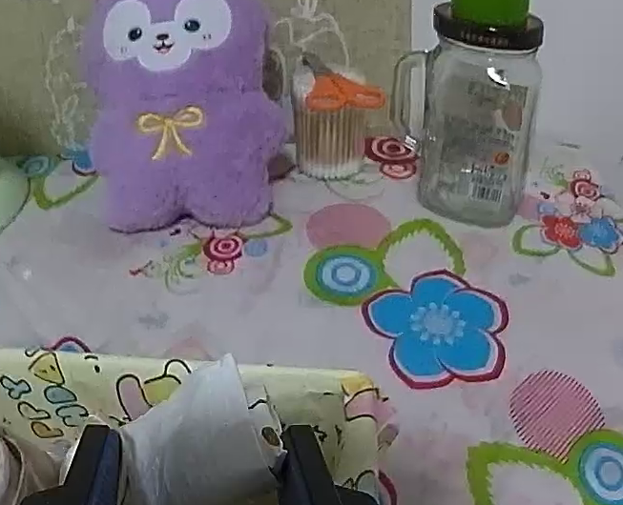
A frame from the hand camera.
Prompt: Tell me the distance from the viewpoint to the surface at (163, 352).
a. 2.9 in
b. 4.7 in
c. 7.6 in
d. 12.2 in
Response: d.

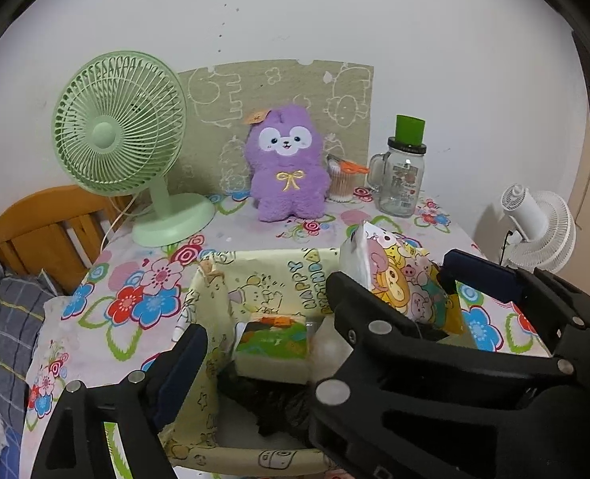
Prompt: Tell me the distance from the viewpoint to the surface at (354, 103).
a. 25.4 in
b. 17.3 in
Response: b.

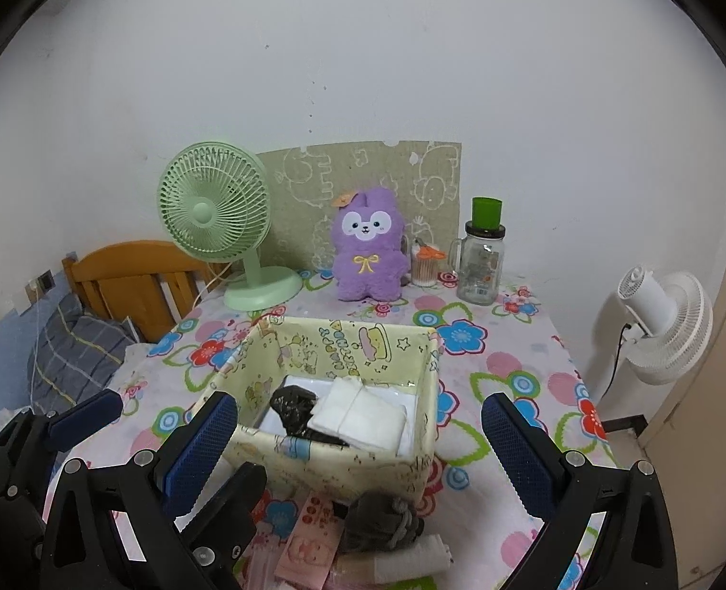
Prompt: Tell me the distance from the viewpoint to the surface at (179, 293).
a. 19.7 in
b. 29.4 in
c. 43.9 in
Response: b.

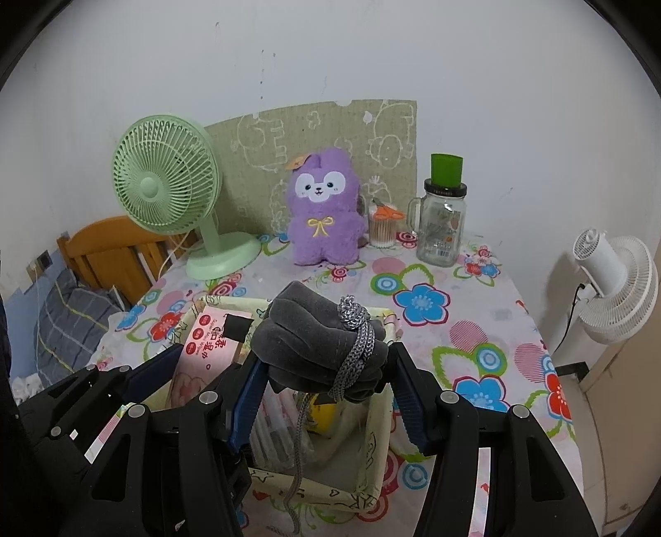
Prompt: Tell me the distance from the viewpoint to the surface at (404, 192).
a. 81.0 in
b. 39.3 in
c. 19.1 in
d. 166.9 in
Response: c.

